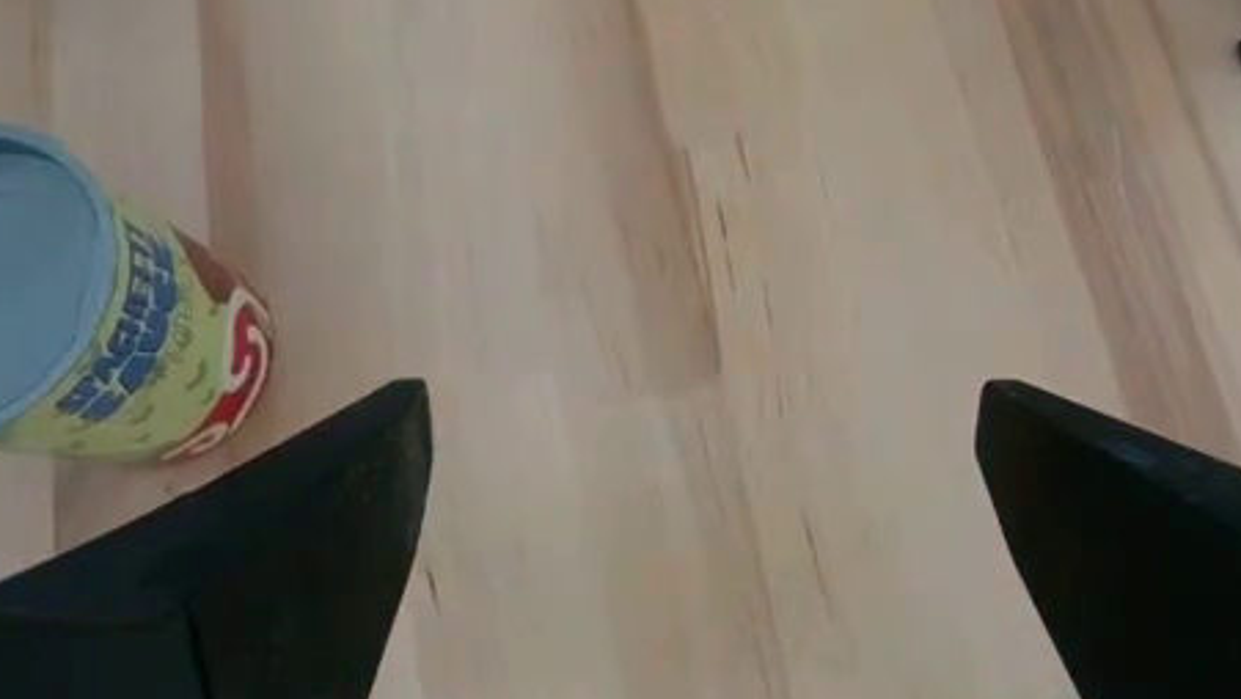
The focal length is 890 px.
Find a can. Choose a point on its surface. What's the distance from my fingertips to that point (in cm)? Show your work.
Where the fingertips would meet: at (723, 411), depth ~ 10.9 cm
Can: at (9, 317), depth ~ 17.3 cm
Forward = object depth - fingertip depth = 17.3 - 10.9 = 6.4 cm
Right of the fingertips ~ -13.4 cm
Down from the fingertips ~ -0.7 cm
Distance = sqrt(forward**2 + right**2 + down**2) = sqrt(6.4**2 + (-13.4)**2 + (-0.7)**2) = 14.9 cm
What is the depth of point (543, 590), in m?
0.23
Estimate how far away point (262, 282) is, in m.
0.26
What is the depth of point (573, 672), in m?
0.23
